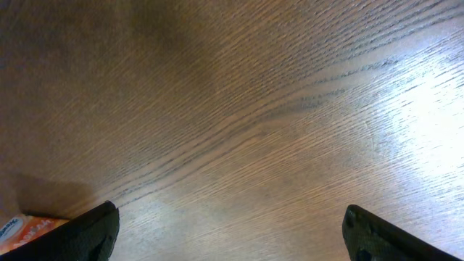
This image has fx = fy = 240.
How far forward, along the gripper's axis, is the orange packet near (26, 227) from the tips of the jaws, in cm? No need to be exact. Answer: ~11 cm
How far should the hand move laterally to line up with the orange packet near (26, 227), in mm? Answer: left 214 mm
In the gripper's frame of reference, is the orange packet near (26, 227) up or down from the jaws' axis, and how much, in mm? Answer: down 124 mm
